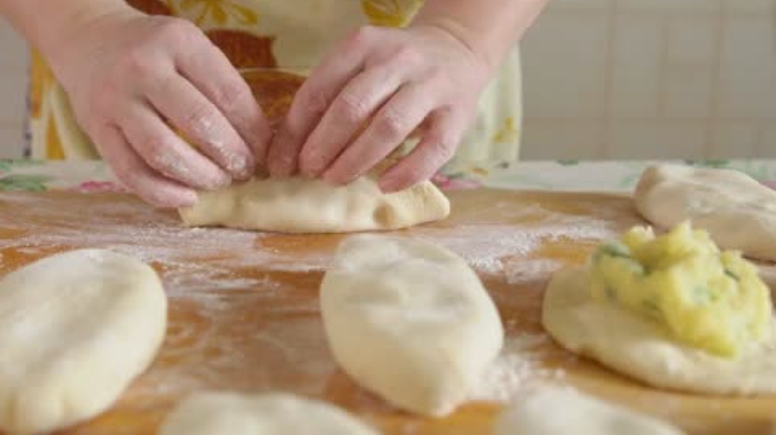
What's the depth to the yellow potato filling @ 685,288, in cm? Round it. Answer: Looks like 59 cm.
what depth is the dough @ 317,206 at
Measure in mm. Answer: It's 728 mm away.
